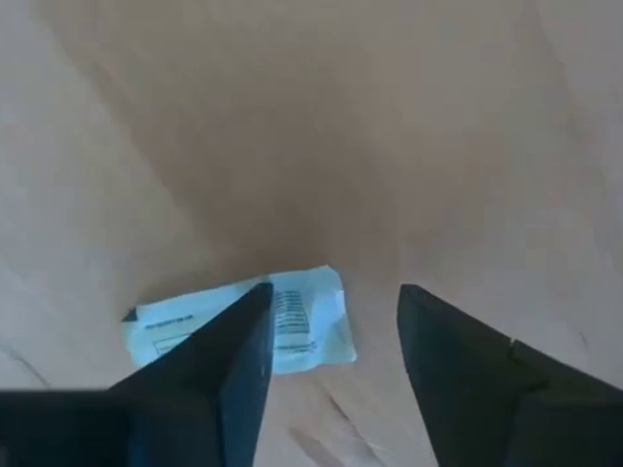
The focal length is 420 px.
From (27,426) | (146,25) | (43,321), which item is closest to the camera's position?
(27,426)

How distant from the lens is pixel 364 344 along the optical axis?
0.125m

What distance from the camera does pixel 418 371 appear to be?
0.089 m

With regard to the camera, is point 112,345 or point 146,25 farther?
point 112,345

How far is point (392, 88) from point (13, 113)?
0.091 meters

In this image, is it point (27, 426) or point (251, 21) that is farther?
point (251, 21)

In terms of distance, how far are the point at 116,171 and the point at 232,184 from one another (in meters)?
0.029

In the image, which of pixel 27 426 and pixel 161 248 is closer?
pixel 27 426

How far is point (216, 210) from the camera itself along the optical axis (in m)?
0.109

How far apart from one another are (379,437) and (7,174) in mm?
133

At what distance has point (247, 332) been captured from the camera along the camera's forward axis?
0.233ft

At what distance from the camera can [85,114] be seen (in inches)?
3.89

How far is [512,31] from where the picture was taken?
9.7cm

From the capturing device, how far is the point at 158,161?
0.340 feet

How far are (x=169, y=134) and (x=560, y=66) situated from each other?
0.308 ft

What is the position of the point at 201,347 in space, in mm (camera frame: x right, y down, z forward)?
(-17, 18, 65)

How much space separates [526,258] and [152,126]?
0.104 m

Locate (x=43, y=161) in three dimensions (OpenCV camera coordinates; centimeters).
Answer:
(-6.7, -1.8, 10.2)

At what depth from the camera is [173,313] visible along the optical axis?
0.116m

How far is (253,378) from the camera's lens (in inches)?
2.60

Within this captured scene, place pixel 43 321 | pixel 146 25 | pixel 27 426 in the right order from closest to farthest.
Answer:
pixel 27 426 → pixel 146 25 → pixel 43 321

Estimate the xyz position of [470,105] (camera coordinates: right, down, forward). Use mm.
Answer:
(38, -31, 102)

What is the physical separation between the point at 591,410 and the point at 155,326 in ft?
0.336
